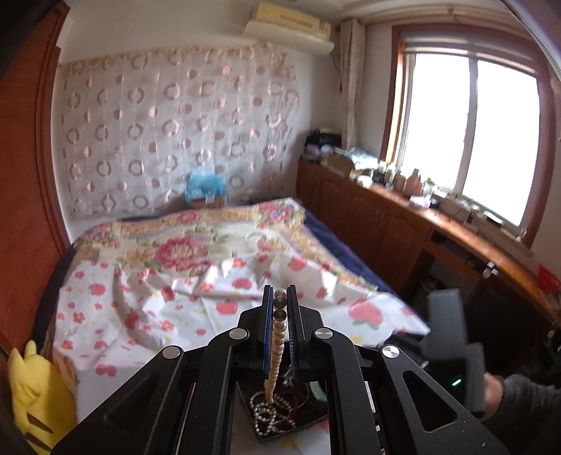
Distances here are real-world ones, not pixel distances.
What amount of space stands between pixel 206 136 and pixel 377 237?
5.380 feet

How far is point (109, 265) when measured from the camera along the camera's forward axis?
74.7cm

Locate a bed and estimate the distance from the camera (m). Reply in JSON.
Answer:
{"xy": [196, 252], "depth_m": 0.985}

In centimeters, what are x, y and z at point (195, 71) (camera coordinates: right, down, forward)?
(-70.6, -139.7, 129.6)

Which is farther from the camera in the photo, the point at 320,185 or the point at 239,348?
the point at 320,185

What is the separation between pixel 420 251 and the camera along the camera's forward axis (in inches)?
45.71

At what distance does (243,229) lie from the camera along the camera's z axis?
1.209 m

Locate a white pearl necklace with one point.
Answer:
[276, 346]

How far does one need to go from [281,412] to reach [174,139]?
1.933 m

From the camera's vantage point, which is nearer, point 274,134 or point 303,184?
point 274,134

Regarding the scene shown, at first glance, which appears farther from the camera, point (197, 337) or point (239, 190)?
point (239, 190)

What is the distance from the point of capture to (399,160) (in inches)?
67.22

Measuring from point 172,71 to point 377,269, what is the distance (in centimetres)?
230.6

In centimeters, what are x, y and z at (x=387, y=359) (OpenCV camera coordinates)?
(3.8, 4.3, 6.1)

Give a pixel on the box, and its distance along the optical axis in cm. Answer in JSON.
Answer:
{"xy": [309, 420], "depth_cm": 21.2}

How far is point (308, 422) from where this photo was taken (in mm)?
209

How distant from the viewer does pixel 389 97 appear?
1.458 meters

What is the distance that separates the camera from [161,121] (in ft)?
4.611

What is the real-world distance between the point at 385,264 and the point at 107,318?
5.397 ft

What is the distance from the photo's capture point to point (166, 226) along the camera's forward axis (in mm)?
1122
